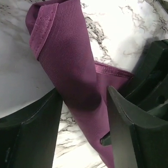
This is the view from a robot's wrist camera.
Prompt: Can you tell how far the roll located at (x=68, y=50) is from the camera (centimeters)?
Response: 10.5

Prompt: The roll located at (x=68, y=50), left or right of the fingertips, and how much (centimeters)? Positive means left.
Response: +0.8

